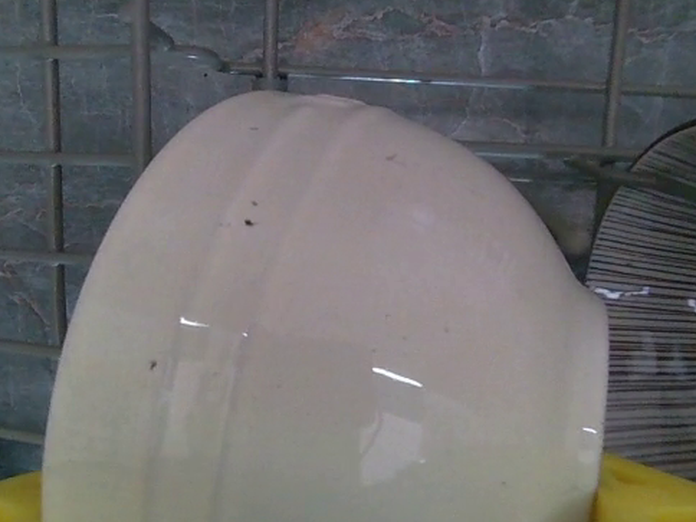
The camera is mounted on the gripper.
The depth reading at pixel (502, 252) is 3.0 inches.
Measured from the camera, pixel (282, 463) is 2.5 inches away.
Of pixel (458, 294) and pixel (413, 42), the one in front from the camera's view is pixel (458, 294).
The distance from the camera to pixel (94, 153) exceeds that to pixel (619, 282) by 1.5 inches.
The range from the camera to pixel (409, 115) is 8.2 inches.
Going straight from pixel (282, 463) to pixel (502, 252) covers 1.6 inches.
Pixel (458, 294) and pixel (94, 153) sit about 6.9 inches from each other.
